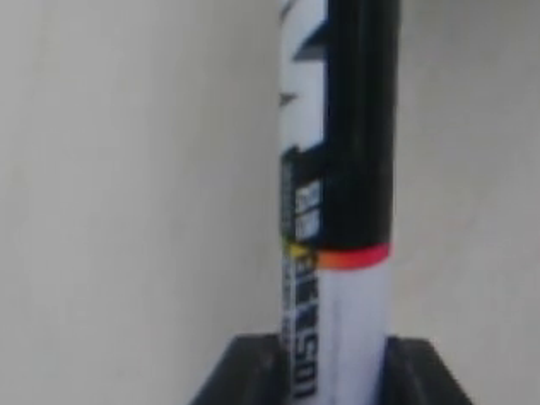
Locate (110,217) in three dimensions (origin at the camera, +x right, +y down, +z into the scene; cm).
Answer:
(-2.9, 0.3, 15.9)

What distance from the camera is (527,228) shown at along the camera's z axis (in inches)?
5.36

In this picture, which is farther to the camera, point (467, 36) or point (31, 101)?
point (31, 101)

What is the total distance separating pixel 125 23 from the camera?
150 mm

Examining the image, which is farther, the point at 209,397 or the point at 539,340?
the point at 539,340

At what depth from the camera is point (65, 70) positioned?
0.509ft

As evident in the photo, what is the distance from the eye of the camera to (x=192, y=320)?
158 millimetres

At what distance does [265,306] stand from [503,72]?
0.193 feet

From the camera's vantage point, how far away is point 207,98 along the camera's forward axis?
14.8cm

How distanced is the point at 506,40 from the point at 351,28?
0.169 ft

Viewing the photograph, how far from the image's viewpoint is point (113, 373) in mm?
165

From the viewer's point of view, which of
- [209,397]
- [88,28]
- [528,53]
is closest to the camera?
[209,397]

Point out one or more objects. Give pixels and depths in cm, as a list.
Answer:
- marker (337,147): 9.4 cm

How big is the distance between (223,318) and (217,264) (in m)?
0.010

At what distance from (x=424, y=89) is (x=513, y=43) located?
1.6 centimetres

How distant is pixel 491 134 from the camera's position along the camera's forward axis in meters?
0.135

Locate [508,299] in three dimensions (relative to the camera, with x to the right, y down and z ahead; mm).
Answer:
(40, 16, 140)

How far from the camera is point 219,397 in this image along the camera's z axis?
0.319 feet
